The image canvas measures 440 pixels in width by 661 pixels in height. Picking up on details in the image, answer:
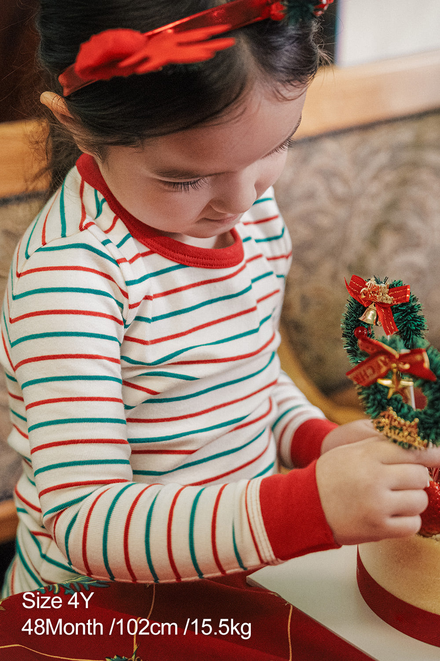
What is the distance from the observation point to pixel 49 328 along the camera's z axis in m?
0.50

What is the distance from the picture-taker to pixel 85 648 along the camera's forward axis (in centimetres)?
46

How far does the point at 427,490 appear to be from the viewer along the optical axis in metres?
0.44

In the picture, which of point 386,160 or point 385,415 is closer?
point 385,415

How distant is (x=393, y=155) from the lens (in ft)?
3.46

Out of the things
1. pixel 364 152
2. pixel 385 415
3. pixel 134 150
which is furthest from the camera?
pixel 364 152

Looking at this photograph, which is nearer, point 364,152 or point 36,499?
point 36,499

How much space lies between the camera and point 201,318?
2.00ft

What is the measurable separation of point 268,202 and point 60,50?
32 centimetres

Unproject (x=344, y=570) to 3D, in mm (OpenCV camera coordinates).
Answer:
(109, 209, 534)

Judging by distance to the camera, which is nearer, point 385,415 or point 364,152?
point 385,415

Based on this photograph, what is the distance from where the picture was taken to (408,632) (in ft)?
1.48

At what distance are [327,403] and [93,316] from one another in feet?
1.97

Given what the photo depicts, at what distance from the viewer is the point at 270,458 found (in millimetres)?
708

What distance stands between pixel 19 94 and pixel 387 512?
658mm

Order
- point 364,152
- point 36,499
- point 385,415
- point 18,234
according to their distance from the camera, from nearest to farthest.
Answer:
point 385,415 < point 36,499 < point 18,234 < point 364,152

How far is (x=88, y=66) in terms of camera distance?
0.40 meters

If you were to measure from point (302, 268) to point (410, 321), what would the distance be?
56cm

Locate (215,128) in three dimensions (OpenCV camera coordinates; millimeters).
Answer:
(-3, -144, 438)

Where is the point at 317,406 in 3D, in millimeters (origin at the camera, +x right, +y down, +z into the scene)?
(161, 124, 1007)

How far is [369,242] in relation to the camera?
106 cm

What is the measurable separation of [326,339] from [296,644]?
63 centimetres

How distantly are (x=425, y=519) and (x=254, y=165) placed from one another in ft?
0.98
